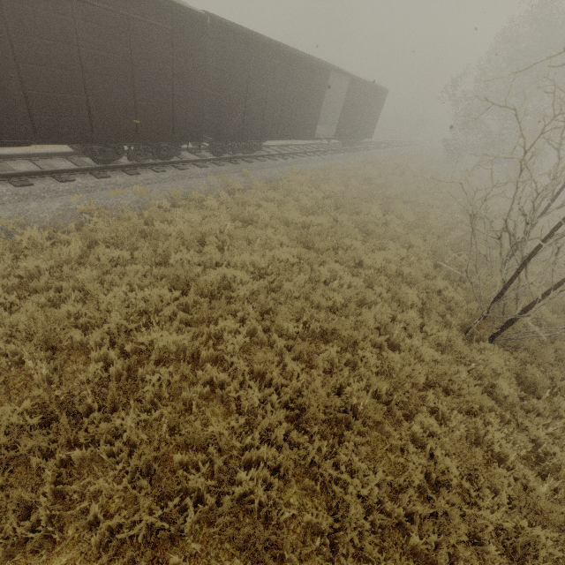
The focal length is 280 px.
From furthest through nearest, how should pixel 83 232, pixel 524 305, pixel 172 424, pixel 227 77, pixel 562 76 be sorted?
pixel 562 76
pixel 227 77
pixel 524 305
pixel 83 232
pixel 172 424

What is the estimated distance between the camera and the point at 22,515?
3.01m

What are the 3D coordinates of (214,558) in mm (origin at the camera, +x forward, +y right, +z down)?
(3189, -762, 3115)

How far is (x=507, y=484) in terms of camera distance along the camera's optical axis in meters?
4.29

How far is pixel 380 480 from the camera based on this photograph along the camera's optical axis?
3.99 m

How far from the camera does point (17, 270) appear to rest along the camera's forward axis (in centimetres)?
567

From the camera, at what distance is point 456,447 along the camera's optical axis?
4344 millimetres

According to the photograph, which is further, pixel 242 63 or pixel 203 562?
pixel 242 63

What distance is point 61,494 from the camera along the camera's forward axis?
11.0 ft

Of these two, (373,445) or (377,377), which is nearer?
(373,445)

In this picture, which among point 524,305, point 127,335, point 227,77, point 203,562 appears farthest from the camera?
point 227,77

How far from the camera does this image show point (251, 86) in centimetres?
1159

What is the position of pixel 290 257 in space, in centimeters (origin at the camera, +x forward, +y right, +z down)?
(785, 23, -70)

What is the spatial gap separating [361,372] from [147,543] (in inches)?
157

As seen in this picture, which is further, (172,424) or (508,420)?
(508,420)

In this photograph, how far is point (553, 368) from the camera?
6.42 m

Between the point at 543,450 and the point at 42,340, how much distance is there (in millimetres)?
8720

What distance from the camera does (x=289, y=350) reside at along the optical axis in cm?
588

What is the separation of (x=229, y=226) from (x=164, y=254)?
238 centimetres

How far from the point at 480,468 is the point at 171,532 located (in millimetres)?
4324

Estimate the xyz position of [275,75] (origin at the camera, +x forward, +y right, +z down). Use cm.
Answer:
(1238, -29, -907)

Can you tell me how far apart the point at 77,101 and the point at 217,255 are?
5402 mm
